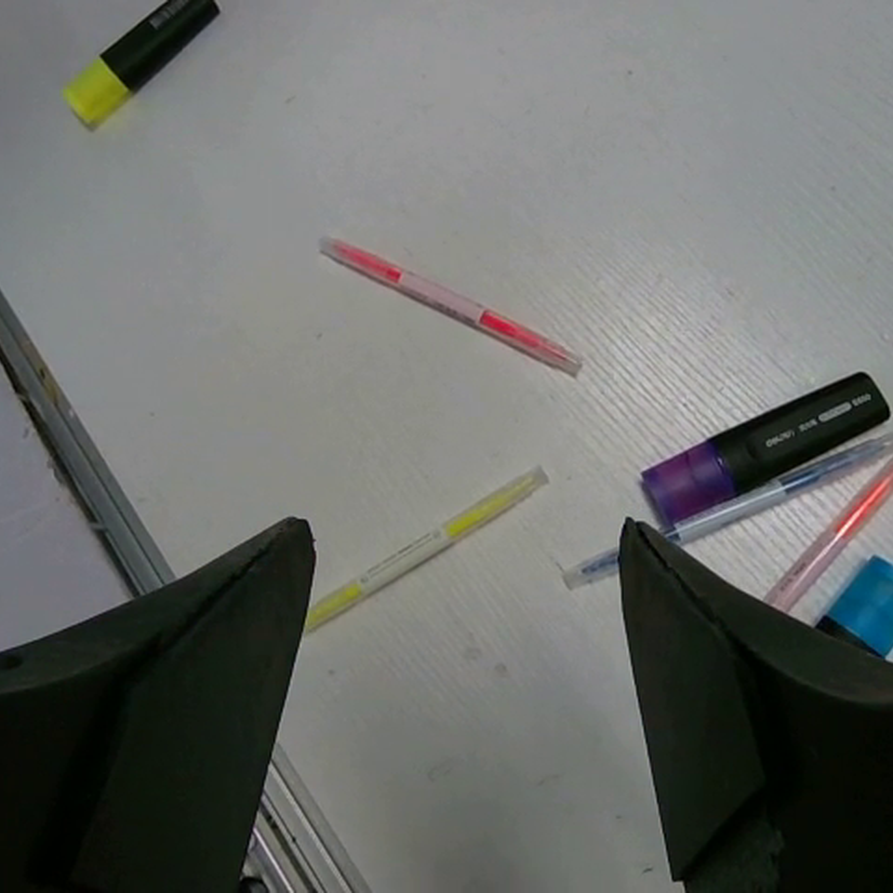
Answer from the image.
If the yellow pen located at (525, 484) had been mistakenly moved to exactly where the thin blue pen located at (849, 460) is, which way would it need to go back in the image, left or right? left
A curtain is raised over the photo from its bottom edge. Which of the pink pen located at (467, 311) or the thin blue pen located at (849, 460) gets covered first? the thin blue pen
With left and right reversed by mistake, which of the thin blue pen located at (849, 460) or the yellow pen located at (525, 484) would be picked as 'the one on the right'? the yellow pen
